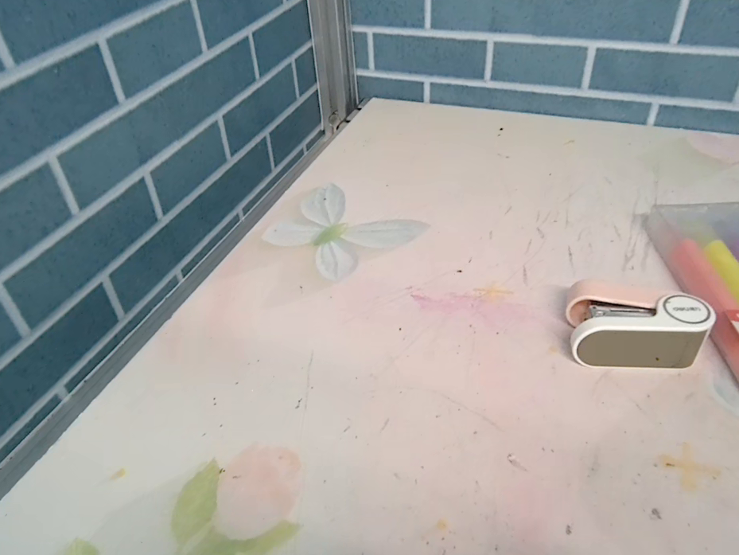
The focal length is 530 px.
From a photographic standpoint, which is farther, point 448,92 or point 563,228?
point 448,92

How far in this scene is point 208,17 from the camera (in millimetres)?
428

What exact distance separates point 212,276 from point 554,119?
0.338m

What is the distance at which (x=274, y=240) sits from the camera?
15.50 inches

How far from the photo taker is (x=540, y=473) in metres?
0.238

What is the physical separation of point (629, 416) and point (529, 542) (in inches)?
3.31

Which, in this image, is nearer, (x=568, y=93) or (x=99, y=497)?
(x=99, y=497)

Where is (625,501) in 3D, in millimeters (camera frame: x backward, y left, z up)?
(-225, -110, -91)

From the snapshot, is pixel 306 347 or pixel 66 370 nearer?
pixel 306 347

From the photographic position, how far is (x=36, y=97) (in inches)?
12.03

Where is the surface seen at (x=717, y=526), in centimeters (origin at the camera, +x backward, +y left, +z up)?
(-21.5, -14.4, -9.7)

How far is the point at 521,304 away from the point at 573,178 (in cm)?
15.2

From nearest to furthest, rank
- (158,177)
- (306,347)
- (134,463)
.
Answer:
1. (134,463)
2. (306,347)
3. (158,177)

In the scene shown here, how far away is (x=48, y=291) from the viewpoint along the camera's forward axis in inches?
12.97

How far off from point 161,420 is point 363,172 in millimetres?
260

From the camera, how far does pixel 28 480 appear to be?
253 millimetres

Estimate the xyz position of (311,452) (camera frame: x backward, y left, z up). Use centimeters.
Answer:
(-25.5, 2.9, -8.1)

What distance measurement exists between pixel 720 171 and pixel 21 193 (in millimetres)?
479

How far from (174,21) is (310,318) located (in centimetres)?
22.8

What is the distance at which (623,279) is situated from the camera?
0.336 m

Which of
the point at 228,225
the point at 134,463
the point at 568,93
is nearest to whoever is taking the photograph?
the point at 134,463

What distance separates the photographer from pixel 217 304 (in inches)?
13.54

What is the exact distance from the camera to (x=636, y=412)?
10.24 inches
